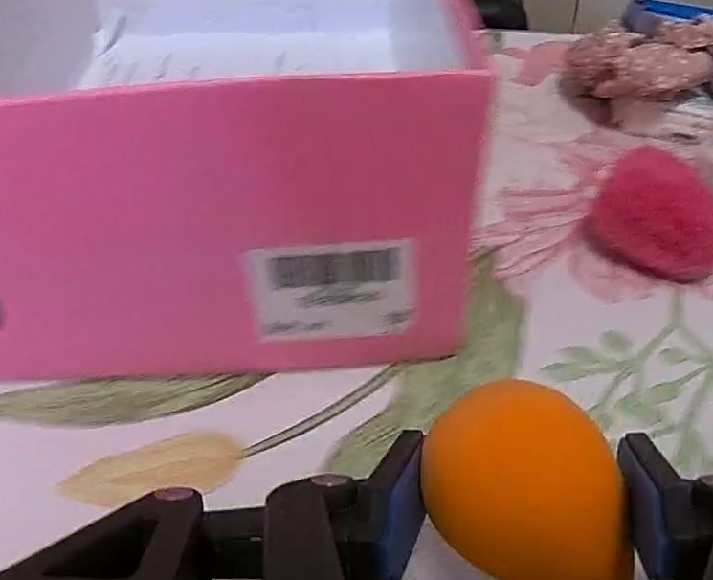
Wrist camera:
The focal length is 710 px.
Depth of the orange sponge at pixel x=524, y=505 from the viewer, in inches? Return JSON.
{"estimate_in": 4.8}

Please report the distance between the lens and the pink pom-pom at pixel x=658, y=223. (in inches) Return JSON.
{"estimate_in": 10.1}

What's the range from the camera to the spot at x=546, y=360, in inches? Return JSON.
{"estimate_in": 9.7}

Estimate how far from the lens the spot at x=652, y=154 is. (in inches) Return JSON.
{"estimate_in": 10.8}

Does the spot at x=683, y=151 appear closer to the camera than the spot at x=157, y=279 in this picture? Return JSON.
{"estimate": false}

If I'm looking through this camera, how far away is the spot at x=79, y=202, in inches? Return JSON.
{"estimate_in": 7.5}

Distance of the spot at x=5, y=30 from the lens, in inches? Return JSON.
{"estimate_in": 11.4}

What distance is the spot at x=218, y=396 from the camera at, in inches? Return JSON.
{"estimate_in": 9.4}

